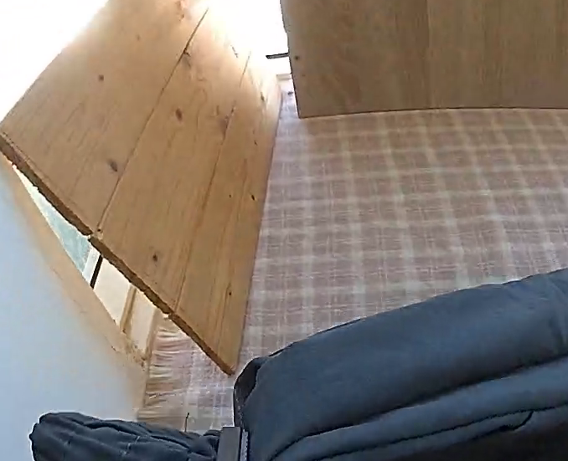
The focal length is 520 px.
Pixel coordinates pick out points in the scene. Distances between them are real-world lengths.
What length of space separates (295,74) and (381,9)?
0.419 ft

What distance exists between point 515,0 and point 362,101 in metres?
0.229

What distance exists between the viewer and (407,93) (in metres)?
0.598

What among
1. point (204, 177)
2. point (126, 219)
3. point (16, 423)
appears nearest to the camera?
point (16, 423)

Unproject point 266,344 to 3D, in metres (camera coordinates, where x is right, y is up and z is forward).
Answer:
(-0.014, -0.092, 0.412)

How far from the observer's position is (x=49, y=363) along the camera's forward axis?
0.262 metres

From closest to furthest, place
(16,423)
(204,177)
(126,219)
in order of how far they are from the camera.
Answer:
1. (16,423)
2. (126,219)
3. (204,177)

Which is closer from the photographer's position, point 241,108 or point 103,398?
point 103,398

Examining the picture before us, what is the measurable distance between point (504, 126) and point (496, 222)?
165 millimetres

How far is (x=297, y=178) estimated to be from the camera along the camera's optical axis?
1.810 ft

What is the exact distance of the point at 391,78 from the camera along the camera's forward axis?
585 millimetres

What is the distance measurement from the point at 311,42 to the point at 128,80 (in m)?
0.268

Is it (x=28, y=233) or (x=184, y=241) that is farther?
(x=184, y=241)

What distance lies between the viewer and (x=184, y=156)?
0.403m

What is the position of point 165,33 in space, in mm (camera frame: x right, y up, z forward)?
(-102, 178, 427)

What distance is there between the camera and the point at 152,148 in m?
0.366

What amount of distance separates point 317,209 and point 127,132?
0.227m

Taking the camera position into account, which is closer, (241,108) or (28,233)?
(28,233)

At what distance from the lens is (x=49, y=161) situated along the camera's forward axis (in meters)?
0.266

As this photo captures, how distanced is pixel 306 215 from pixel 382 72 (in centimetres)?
20.8

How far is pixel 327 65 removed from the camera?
1.891 ft

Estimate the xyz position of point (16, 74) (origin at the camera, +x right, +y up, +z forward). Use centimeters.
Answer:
(-20.2, 12.7, 34.9)

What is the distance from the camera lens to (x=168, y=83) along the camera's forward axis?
16.13 inches
